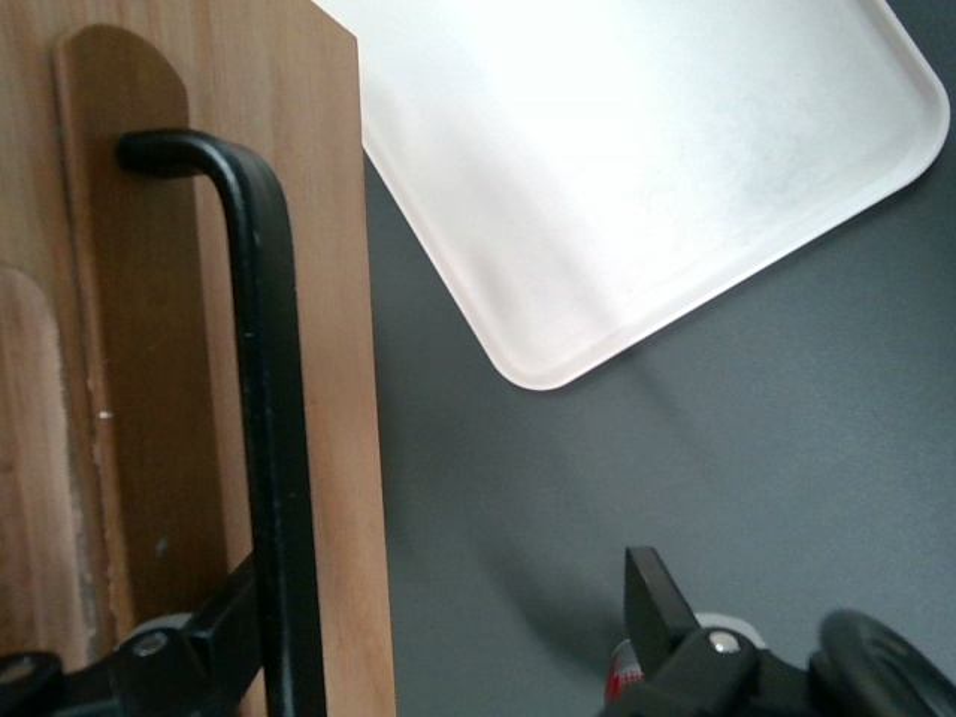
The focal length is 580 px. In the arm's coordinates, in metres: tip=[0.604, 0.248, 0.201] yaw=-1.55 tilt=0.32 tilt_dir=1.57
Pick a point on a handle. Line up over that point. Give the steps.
Handle: at (271, 375)
Going straight down, the gripper lands at: (578, 404)
Offset right in the image ≈ -0.018 m
Offset up in the image ≈ 0.055 m
Image right, in the arm's axes = (cos(yaw), sin(yaw)) = (cos(-1.55), sin(-1.55)) = (0.021, -1.000)
Image up, in the arm's axes = (-sin(yaw), cos(yaw)) = (1.000, 0.021)
Move = offset right * image right + offset up * image up = -0.018 * (0.021, -1.000) + 0.055 * (1.000, 0.021) = (0.055, 0.019) m
Goal = tip + move = (0.604, 0.248) + (0.055, 0.019) = (0.659, 0.267) m
Distance to move = sqrt(0.055^2 + 0.019^2) = 0.058 m
Lined up before moving (within 0.02 m)? 0.058 >= 0.02, so no
